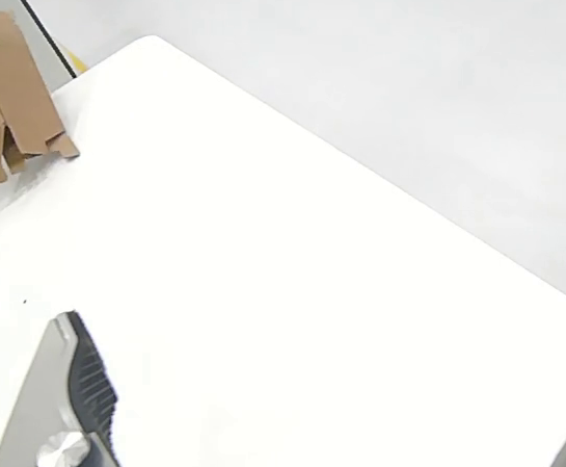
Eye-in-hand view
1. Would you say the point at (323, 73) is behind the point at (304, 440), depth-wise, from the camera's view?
Yes
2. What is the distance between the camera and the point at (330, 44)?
~1868 millimeters
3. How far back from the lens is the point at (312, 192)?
~465 millimeters
